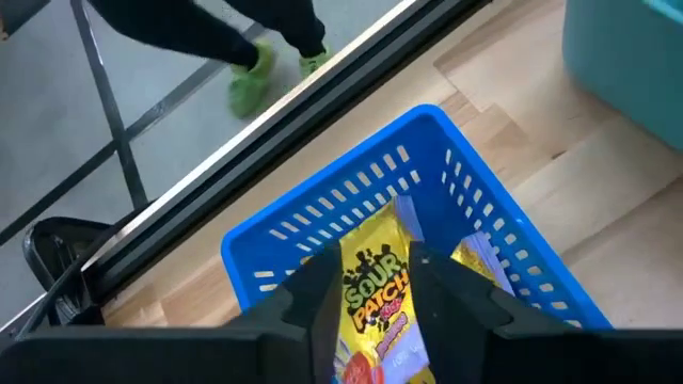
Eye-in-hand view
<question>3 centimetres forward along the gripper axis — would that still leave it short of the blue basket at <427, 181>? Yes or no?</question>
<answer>Yes</answer>
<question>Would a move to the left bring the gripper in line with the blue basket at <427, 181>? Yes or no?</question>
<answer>No</answer>
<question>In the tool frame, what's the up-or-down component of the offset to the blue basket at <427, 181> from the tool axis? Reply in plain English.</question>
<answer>Measured in the wrist cam image, the blue basket at <427, 181>'s vertical distance from the end effector's aim line is 0.4 centimetres up.</answer>
